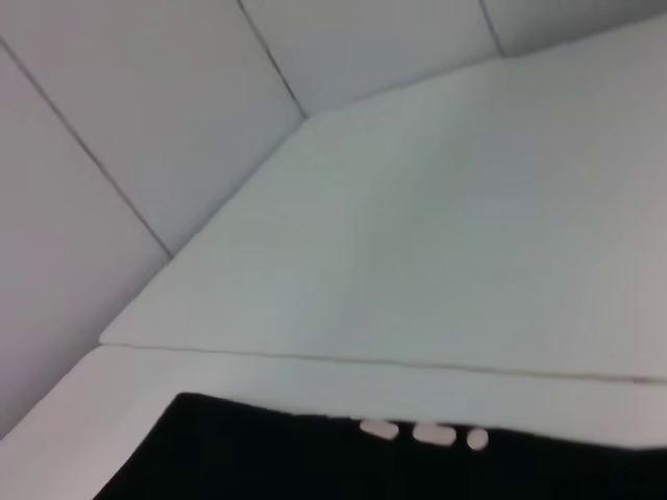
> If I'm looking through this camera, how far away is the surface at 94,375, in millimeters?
778 millimeters.
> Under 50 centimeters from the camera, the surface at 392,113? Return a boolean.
False
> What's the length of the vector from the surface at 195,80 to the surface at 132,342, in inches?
17.7 inches.
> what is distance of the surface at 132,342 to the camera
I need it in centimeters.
80.0 centimeters.
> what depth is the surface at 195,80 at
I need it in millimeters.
1023 millimeters.
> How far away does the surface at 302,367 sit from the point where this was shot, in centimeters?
58.0 centimeters.
